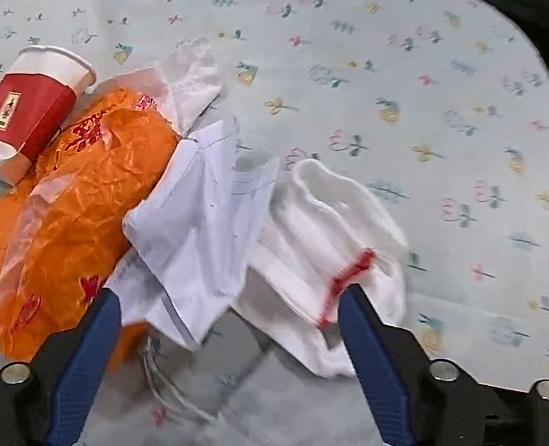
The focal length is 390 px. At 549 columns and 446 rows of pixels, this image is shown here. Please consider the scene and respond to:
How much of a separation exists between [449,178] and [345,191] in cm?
8.4

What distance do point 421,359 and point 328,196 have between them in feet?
0.382

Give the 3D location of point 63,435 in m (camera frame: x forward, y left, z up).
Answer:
(0.068, 0.044, -0.048)

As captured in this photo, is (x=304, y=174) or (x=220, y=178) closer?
(x=220, y=178)

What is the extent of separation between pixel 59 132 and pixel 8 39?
0.164 m

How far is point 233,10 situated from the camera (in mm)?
274

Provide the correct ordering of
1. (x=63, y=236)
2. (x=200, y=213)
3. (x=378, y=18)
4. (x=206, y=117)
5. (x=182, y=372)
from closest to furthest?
(x=63, y=236)
(x=200, y=213)
(x=182, y=372)
(x=206, y=117)
(x=378, y=18)

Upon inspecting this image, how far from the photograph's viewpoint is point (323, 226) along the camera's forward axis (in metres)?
0.194

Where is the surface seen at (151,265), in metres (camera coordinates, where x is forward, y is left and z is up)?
(0.151, 0.049, -0.017)

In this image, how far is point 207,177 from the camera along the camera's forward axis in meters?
0.169

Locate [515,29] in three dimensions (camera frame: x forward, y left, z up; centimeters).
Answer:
(28.6, -23.4, 17.4)

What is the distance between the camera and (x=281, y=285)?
7.32 inches

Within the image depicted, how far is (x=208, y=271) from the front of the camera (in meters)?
0.156

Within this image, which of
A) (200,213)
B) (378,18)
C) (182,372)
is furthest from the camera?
(378,18)

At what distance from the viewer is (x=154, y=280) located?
153 millimetres

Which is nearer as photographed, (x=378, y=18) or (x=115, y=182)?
(x=115, y=182)

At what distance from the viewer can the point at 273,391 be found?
0.184 meters

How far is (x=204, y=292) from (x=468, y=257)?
5.99 inches

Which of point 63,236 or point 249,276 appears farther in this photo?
point 249,276

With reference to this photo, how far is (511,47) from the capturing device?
275mm

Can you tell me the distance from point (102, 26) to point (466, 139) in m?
0.291

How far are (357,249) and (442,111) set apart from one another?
0.131 meters

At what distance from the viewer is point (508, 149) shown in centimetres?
23.6
